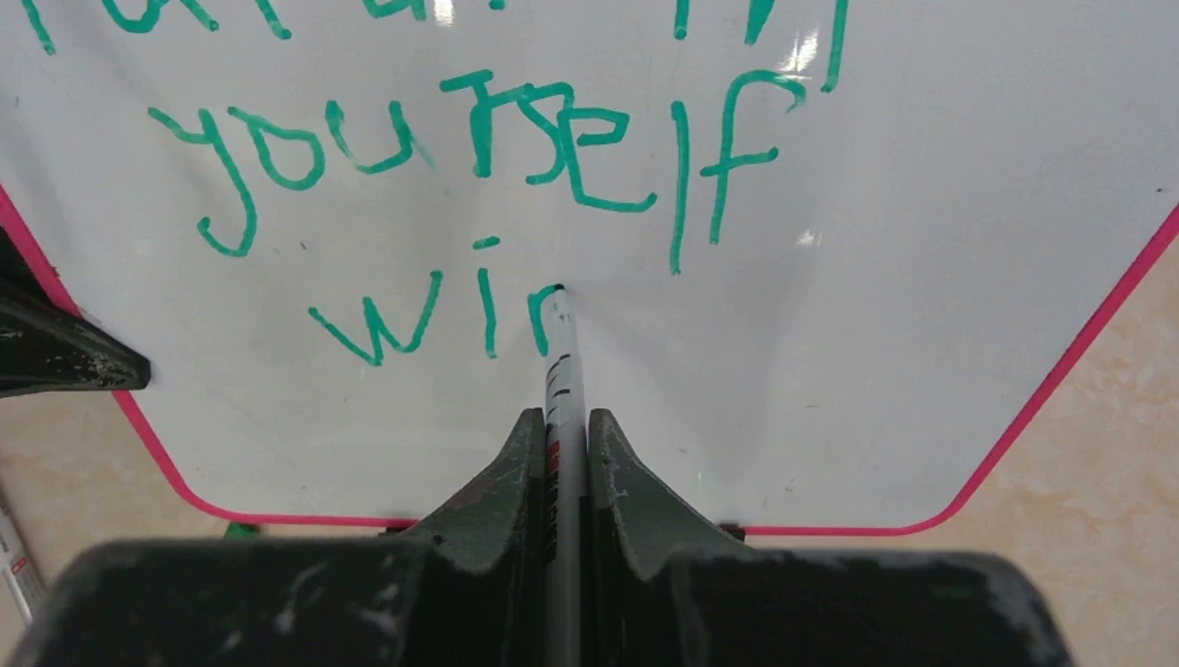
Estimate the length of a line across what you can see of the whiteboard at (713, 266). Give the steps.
Actual size ≈ 34.7 cm
Endpoints: (34, 266), (1147, 266)
Size in pixels = 1147 - 34 = 1113 px
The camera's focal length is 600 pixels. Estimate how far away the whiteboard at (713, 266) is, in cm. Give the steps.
Distance from the camera = focal length * actual size / size in pixels = 600 * 34.7 / 1113 = 18.7 cm
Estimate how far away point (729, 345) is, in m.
0.209
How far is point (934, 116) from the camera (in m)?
0.157
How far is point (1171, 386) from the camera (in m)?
0.335
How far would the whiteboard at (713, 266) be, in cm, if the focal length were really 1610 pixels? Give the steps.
Distance from the camera = focal length * actual size / size in pixels = 1610 * 34.7 / 1113 = 50.2 cm
